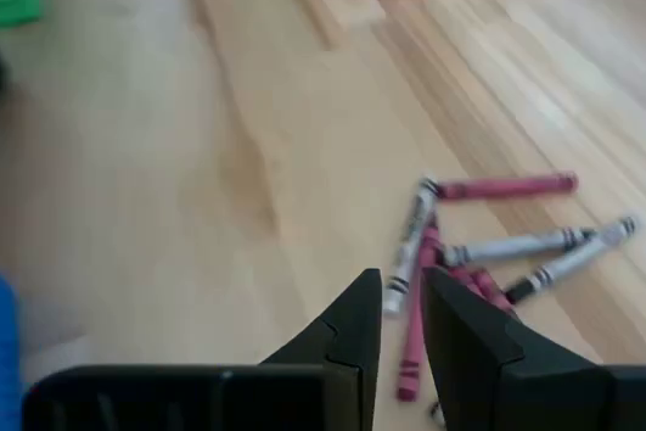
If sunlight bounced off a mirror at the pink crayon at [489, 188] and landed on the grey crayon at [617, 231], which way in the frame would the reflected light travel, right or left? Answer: Right
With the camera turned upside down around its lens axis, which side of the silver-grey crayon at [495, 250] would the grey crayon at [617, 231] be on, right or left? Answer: Left
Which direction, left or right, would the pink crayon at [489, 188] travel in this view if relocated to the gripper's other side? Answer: Left
